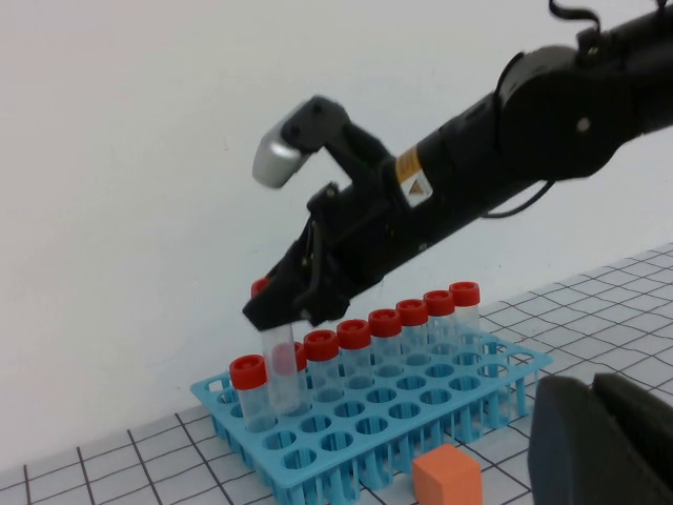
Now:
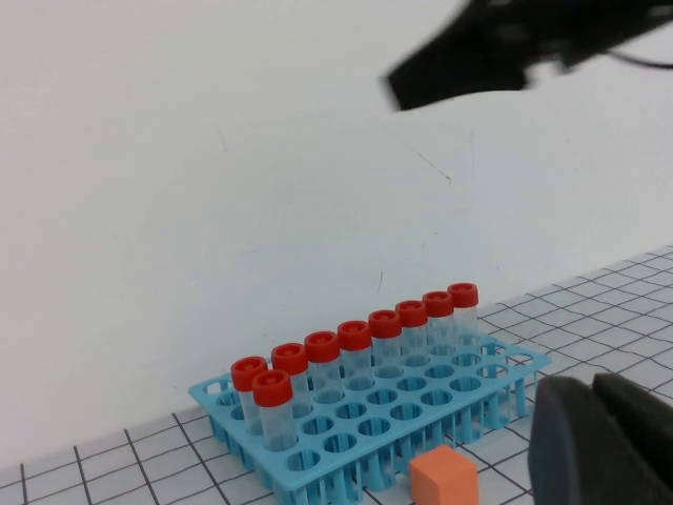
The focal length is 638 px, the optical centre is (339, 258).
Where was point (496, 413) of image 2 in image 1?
[496, 413]
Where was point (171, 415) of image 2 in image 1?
[174, 414]
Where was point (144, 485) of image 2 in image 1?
[147, 485]
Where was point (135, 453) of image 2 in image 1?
[138, 454]
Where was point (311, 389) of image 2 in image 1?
[310, 388]
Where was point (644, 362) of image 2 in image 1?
[647, 360]
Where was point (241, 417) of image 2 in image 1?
[240, 414]
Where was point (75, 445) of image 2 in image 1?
[78, 446]
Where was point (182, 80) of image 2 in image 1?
[181, 82]
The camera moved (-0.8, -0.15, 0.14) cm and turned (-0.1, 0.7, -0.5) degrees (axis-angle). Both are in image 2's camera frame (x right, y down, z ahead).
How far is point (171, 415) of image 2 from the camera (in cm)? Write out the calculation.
Match in image 1: (174, 414)
Lens distortion: small
Corrected for the turn = (174, 414) rotated by (0.1, -0.7, 0.5) degrees = (164, 412)
Shift in x = 164 - 171 = -7 px, too small to triangulate
Depth by eye ≈ 67.6 cm
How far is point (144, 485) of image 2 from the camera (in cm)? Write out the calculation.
Match in image 1: (147, 485)
Lens distortion: small
Corrected for the turn = (147, 485) rotated by (0.1, -0.7, 0.5) degrees = (137, 483)
Shift in x = 137 - 144 = -7 px, too small to triangulate
Depth by eye ≈ 55.3 cm
